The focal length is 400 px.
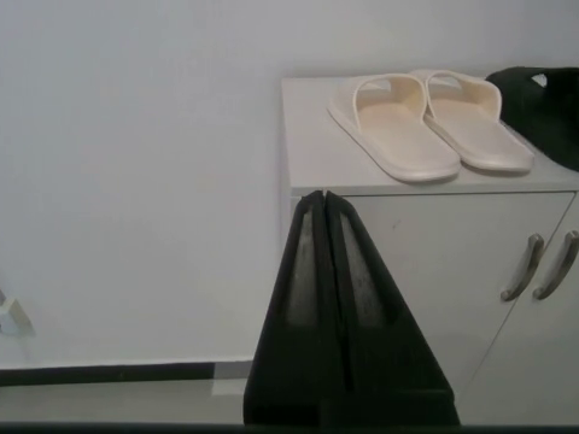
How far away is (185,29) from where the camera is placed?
43.6 cm

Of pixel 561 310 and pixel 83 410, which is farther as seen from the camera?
pixel 83 410

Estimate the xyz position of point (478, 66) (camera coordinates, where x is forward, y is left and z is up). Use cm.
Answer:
(48.9, -23.5, 18.7)

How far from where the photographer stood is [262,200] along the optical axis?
1.866ft

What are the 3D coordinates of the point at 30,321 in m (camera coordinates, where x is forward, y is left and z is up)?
(0.693, 0.459, -0.185)

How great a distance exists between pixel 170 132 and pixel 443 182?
0.351 metres

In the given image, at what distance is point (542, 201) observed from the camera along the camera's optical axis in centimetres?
30.4

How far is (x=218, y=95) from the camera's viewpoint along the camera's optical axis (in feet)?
1.578

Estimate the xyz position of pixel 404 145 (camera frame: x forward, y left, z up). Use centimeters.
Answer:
(30.5, -8.9, 5.6)

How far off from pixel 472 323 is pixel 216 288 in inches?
16.34

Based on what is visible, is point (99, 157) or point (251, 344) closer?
point (99, 157)

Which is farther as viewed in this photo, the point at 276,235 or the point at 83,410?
the point at 83,410

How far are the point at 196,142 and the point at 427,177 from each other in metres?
0.330

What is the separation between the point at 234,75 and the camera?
468 millimetres

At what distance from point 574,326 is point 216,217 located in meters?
0.458

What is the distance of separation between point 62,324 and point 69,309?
0.158ft

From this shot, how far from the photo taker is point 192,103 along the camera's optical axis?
483 mm

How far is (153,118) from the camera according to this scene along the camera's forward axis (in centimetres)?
49.1

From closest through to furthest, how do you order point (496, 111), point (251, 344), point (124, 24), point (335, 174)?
point (335, 174)
point (496, 111)
point (124, 24)
point (251, 344)

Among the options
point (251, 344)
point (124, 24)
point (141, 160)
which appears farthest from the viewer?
point (251, 344)

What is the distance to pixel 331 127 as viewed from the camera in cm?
35.4

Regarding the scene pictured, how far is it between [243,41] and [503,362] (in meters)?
0.471

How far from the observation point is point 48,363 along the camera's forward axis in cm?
76.7
